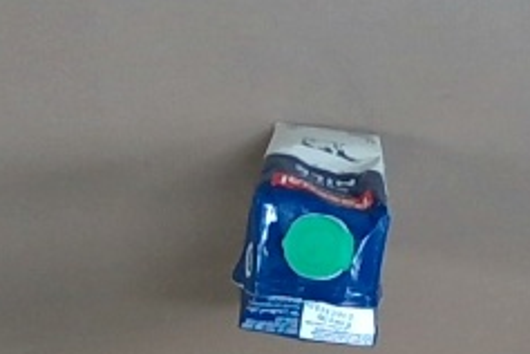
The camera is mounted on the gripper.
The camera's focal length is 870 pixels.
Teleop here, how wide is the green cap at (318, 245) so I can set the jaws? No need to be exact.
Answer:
4 cm.
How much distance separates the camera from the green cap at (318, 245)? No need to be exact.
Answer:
42 cm.
